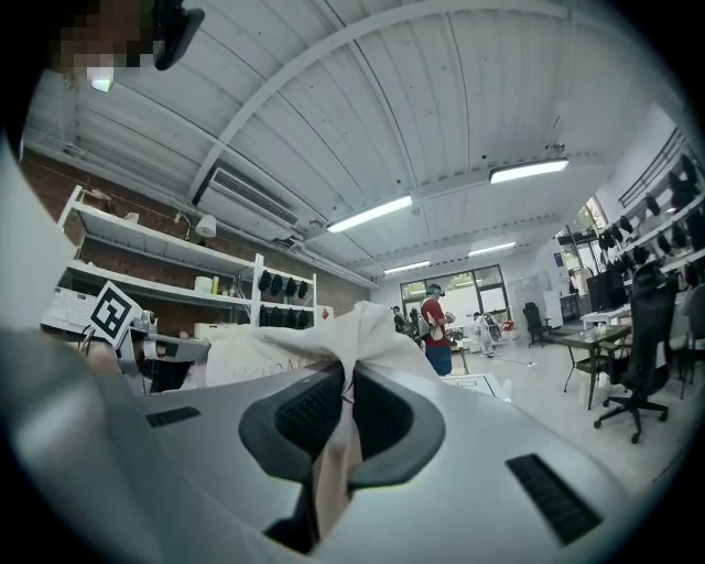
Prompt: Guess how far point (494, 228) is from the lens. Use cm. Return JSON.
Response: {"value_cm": 312.7}

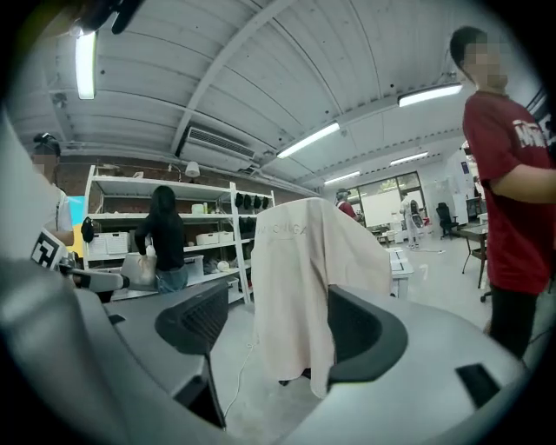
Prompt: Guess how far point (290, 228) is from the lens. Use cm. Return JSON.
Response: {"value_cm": 34.2}

